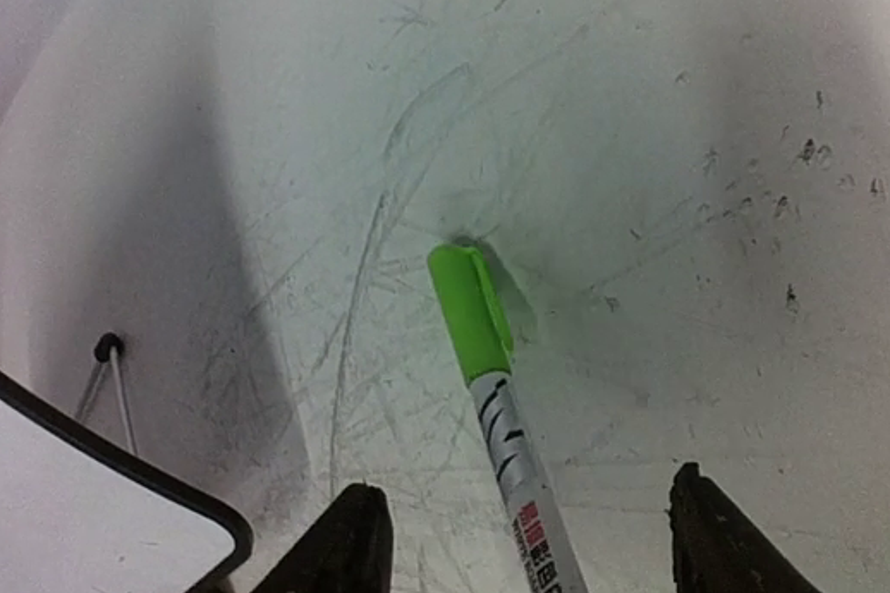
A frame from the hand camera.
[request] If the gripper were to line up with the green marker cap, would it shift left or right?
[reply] left
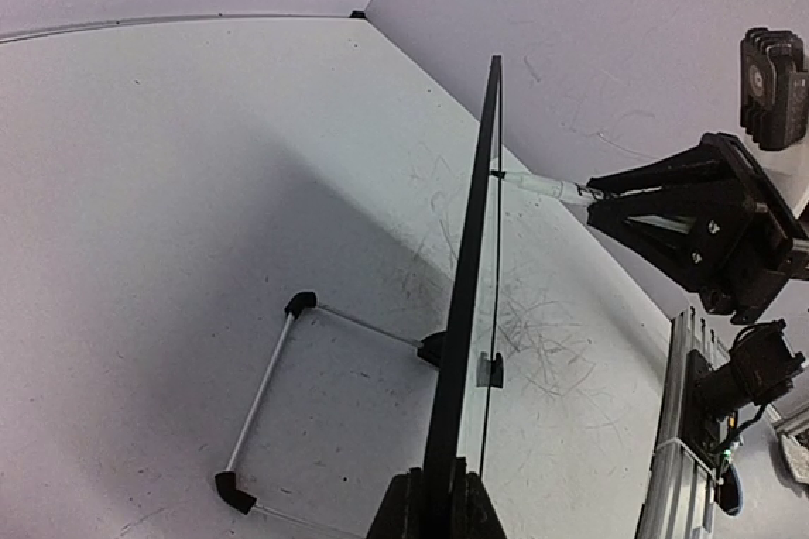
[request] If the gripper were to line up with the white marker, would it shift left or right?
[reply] right
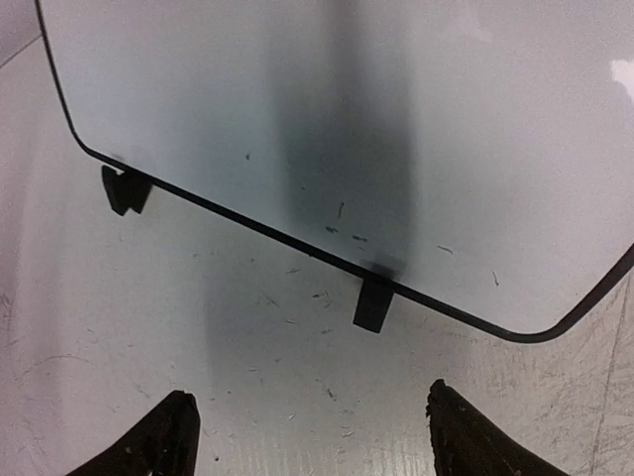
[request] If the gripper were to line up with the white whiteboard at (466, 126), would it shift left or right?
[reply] right
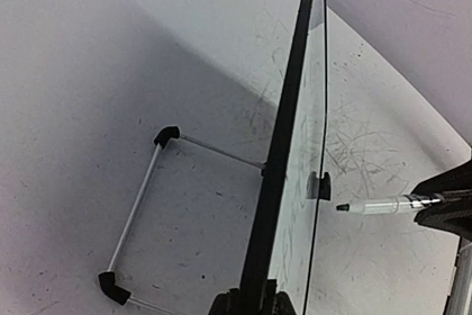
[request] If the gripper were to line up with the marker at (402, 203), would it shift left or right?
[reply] right
